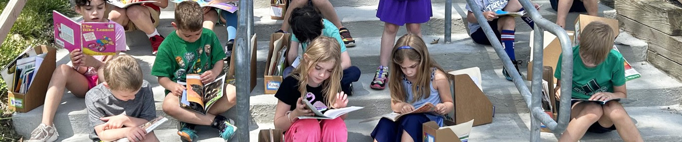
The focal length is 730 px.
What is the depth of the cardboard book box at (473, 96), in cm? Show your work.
Edge pixels: (474, 66), (474, 125)
Physical size ≈ 32.5 cm
Apparent size = 125 - 66 = 59 px
Depth = focal length · physical size / apparent size = 730 · 32.5 / 59 = 402.1 cm
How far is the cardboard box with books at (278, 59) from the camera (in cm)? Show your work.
Edge pixels: (282, 33), (269, 94)
Physical size ≈ 35.5 cm
Apparent size = √((282 - 269)² + (94 - 33)²) = 62 px
Depth = focal length · physical size / apparent size = 730 · 35.5 / 62 = 418.0 cm
